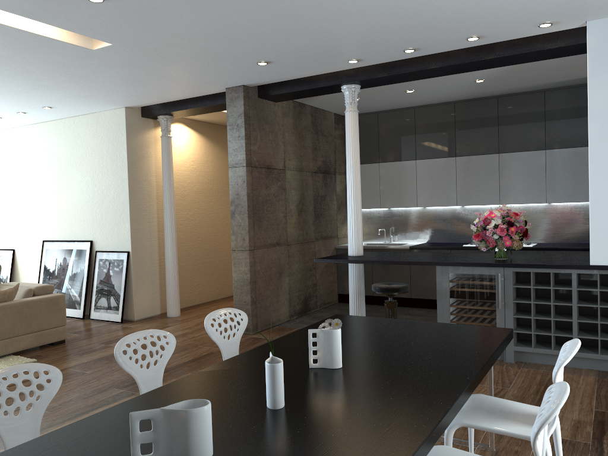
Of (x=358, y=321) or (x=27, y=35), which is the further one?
(x=27, y=35)

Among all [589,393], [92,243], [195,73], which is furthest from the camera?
[92,243]

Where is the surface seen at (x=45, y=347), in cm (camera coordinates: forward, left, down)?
(607, 298, 138)

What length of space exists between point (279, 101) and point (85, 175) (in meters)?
3.21

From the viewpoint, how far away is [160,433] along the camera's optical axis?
1.60m

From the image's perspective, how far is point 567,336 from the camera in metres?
4.66

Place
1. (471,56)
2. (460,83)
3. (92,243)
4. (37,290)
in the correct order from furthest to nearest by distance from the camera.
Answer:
(92,243), (460,83), (37,290), (471,56)

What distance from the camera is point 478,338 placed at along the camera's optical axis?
2.97 metres

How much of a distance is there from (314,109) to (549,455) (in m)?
6.14

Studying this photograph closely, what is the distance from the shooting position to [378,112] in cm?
826

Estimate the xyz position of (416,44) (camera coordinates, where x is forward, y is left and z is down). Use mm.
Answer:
(4925, -1052, -1713)

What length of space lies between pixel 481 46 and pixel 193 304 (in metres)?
5.67

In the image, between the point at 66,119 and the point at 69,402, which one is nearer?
the point at 69,402

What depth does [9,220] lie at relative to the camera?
8845 millimetres

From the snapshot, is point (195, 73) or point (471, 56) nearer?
point (471, 56)

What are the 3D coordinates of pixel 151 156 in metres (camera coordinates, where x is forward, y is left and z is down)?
(7.72, 2.23, -1.05)

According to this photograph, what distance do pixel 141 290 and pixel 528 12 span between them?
5.90 meters

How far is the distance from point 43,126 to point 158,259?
2.86 m

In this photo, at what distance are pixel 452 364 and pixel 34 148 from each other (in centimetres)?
796

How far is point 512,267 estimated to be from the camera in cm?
482

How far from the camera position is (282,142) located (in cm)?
699

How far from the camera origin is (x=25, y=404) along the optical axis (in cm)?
231

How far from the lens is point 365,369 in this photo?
8.10ft
